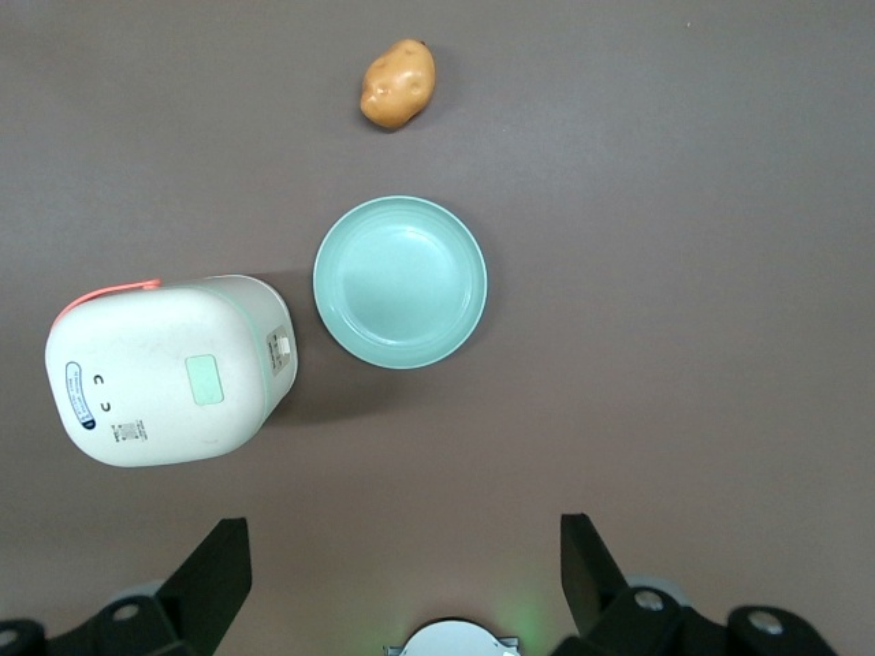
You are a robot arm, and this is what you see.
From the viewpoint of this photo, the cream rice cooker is 45.8 centimeters away.
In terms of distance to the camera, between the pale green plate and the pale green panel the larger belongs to the pale green plate.
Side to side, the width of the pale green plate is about 20.0 centimeters.
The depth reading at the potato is 53.4 centimeters.
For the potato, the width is 9.3 centimeters.
